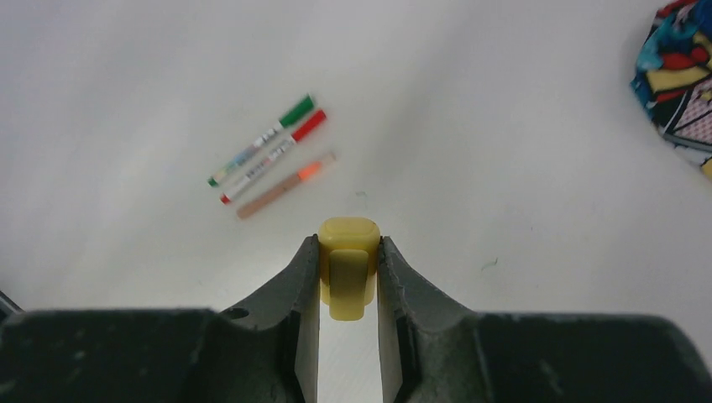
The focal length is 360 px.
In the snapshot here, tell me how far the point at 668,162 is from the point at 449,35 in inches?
8.90

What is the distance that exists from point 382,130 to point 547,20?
7.50 inches

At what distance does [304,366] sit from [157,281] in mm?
363

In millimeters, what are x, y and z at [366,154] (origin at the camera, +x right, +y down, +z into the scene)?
(12, -48, 362)

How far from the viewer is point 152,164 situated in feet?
1.34

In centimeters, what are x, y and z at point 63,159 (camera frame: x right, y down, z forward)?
(-35.2, -5.2, 43.5)

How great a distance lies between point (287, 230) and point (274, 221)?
18mm

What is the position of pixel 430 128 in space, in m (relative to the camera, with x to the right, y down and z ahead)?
(0.074, -0.072, 0.353)

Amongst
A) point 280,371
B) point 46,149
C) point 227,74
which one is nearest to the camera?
point 280,371

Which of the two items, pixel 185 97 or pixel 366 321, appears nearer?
pixel 366 321

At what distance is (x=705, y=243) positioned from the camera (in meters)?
0.29

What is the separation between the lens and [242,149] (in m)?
0.39

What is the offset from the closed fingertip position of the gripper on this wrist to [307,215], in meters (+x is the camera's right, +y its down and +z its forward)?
(-0.045, -0.004, 0.215)

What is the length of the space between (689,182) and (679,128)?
0.05 meters

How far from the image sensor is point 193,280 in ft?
1.24

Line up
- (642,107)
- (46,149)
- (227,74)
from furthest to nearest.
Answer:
(46,149) → (227,74) → (642,107)

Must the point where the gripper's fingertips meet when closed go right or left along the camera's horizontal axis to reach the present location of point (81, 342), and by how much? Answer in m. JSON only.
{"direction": "left", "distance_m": 0.023}

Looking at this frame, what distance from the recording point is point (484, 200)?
334mm

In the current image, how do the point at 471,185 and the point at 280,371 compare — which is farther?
the point at 471,185

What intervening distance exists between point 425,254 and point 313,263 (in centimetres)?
23.8

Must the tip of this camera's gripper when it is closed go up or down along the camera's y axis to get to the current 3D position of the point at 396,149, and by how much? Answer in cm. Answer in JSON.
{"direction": "up", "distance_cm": 6.9}

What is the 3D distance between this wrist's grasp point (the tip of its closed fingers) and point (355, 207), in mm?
207

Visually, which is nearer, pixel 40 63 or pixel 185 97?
pixel 185 97

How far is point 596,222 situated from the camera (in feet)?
1.02

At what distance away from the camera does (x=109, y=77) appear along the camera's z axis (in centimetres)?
44.0

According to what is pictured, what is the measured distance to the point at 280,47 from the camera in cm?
39.9

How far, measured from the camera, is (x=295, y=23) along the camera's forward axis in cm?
40.0
